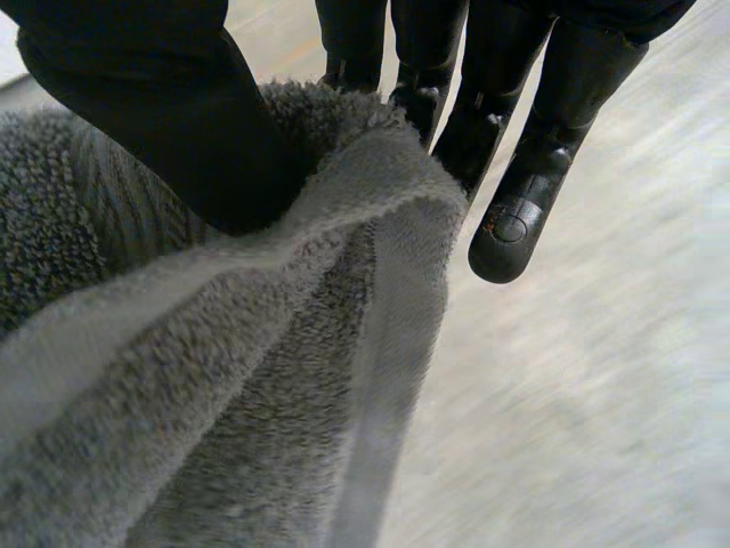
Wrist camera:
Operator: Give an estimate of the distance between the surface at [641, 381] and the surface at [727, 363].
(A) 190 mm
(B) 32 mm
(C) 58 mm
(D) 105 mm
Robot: D
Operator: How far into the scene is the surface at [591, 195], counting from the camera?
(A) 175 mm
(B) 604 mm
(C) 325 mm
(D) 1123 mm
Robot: B
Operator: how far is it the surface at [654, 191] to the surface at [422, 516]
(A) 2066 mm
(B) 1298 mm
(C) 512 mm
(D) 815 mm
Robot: C
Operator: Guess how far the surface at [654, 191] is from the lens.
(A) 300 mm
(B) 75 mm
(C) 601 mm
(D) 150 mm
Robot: C
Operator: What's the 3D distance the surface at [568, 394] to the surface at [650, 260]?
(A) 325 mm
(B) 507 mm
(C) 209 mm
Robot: C
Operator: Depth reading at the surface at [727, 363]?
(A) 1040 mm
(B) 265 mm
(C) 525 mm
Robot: C
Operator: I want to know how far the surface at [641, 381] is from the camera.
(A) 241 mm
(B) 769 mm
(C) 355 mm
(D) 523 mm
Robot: D
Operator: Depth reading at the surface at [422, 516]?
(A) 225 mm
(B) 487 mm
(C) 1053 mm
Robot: B
